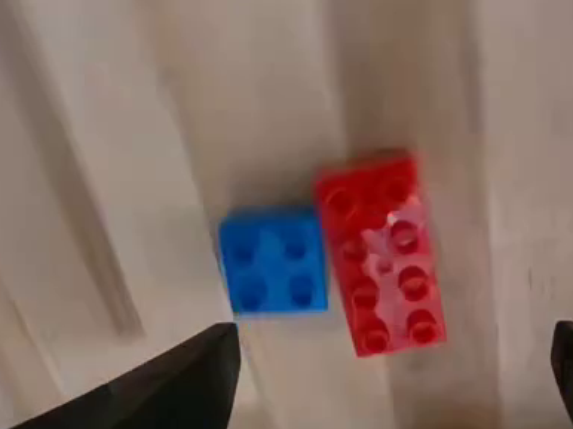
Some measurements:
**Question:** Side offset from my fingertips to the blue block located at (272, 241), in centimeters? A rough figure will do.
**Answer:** left by 4

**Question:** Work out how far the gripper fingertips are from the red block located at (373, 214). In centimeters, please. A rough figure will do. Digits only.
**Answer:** 5

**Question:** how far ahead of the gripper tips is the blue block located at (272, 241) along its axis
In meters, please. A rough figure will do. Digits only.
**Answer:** 0.05

